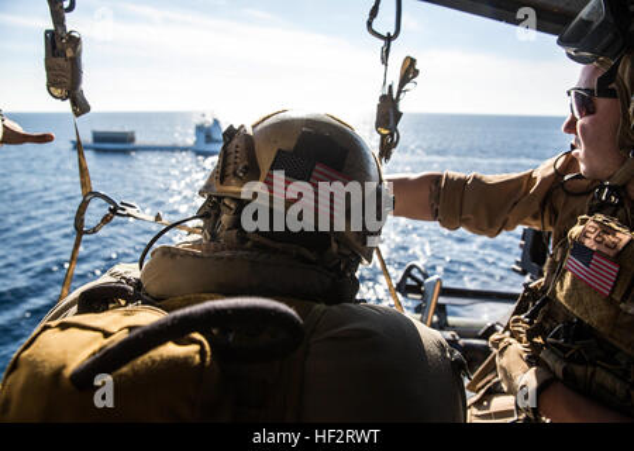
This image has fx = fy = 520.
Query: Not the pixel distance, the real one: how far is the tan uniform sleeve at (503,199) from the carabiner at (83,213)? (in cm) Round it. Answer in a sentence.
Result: The distance separating the tan uniform sleeve at (503,199) and the carabiner at (83,213) is roughly 83 cm.
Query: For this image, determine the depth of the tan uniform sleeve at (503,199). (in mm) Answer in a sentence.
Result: From the viewpoint of this photo, the tan uniform sleeve at (503,199) is 1074 mm away.
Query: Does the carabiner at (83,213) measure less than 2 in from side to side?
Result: No.
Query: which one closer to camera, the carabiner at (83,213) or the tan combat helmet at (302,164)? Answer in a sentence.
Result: Between the carabiner at (83,213) and the tan combat helmet at (302,164), the one more in the foreground is the tan combat helmet.
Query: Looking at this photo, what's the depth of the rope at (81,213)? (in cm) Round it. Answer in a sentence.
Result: The distance from the camera to the rope at (81,213) is 98 cm.
